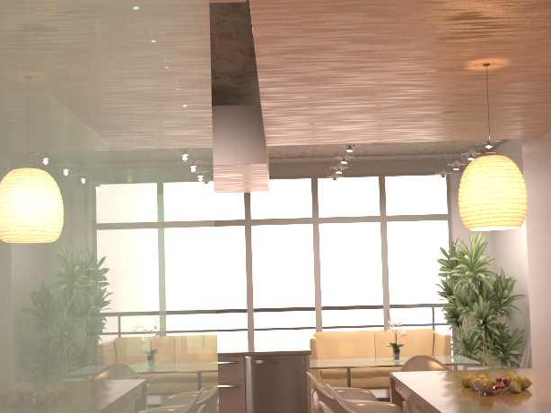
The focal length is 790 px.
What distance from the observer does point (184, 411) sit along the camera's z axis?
0.88m

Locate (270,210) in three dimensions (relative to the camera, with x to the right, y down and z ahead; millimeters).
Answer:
(-74, 58, 11953)

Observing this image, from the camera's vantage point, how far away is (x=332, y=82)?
17.5 feet

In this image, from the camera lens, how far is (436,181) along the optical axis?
11976 millimetres

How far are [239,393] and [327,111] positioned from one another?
8.12 feet

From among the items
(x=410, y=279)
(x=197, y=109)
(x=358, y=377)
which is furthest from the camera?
(x=410, y=279)

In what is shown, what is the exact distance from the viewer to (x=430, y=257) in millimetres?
11858

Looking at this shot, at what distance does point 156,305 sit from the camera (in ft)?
2.34

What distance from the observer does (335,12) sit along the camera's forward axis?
3.98 m

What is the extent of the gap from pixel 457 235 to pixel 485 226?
731 centimetres

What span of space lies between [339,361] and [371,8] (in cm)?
593

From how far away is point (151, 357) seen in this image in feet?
2.21

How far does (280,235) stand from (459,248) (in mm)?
2631

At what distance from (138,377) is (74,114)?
0.82 feet

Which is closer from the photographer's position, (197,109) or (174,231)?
(174,231)

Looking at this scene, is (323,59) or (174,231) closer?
(174,231)

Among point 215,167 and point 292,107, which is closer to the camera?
point 292,107

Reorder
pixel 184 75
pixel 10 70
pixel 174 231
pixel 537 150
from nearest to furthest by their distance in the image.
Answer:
pixel 10 70
pixel 174 231
pixel 184 75
pixel 537 150

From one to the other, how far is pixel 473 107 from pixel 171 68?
5571mm

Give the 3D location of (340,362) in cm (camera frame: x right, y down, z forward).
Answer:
(75, 180, 905)

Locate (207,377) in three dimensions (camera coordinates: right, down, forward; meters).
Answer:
(-0.10, 0.25, 1.17)

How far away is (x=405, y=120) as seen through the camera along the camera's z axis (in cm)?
659

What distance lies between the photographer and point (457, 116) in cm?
651
